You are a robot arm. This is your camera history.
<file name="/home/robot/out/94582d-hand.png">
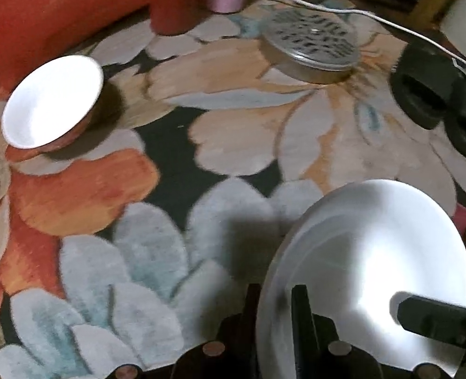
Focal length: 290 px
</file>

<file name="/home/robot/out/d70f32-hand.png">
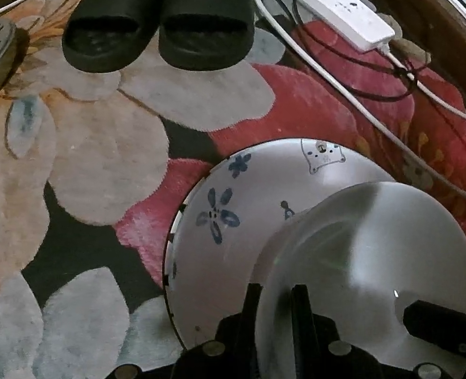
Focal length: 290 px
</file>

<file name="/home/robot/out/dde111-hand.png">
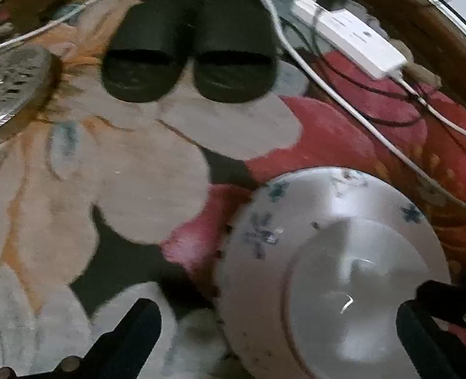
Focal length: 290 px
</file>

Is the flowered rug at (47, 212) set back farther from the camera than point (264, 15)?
no

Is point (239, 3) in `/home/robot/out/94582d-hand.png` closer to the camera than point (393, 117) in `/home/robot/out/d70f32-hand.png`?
no

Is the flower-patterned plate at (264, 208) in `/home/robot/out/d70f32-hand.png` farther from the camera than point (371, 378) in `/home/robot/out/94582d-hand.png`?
yes

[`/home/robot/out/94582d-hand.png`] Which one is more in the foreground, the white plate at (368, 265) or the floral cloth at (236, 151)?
the white plate

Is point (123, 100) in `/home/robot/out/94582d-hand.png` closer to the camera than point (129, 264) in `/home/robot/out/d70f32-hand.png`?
no

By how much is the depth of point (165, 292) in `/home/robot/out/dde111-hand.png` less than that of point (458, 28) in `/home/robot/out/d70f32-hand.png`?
9.4cm

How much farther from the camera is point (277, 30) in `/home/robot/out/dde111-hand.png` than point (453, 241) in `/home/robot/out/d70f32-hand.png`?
22.2cm

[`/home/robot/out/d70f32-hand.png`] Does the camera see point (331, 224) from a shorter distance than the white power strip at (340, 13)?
yes

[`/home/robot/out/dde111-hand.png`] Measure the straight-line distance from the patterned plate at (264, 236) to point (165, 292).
9.2cm

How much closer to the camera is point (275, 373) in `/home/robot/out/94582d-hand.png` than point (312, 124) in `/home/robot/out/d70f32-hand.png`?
17.4cm

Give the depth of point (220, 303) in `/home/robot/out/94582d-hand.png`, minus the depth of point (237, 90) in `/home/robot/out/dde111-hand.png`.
-6.1cm

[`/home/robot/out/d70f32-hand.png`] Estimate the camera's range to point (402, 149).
25.9cm

